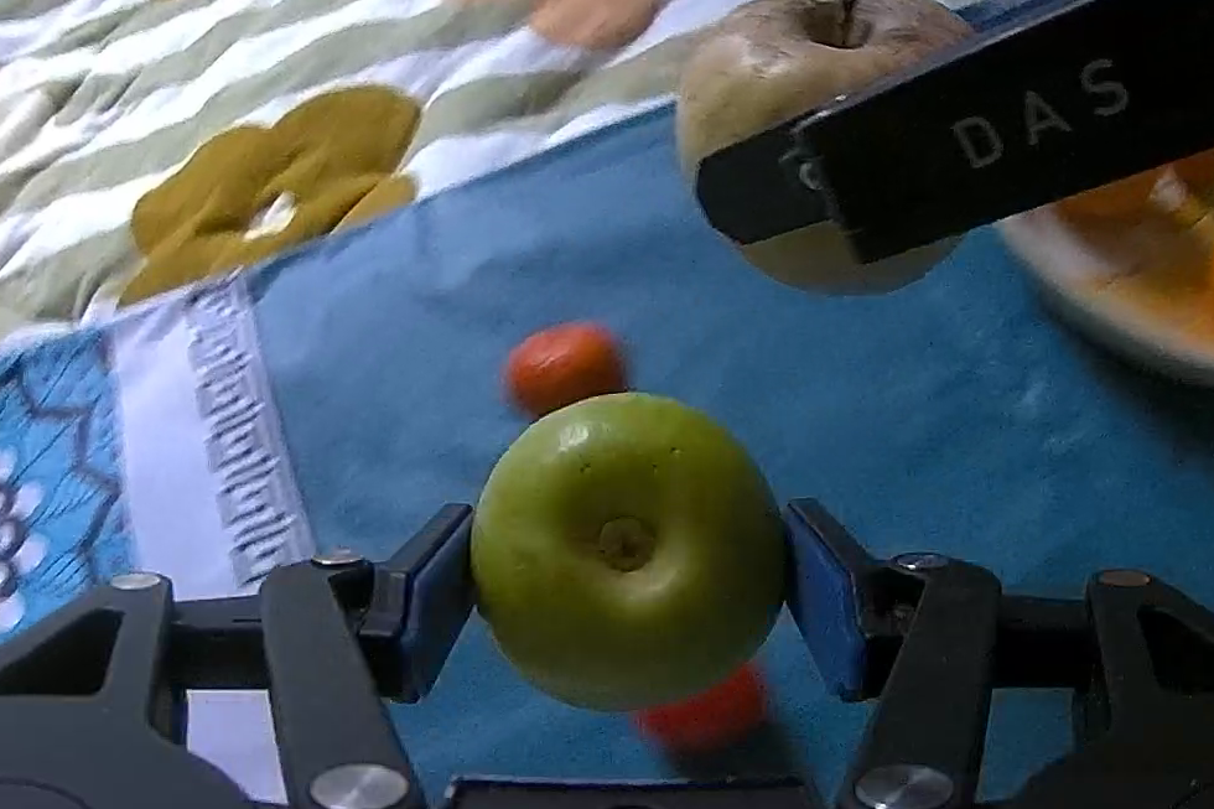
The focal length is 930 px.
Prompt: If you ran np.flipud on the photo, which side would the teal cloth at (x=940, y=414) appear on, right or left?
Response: right

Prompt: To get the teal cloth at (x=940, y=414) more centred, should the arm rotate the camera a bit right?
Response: yes

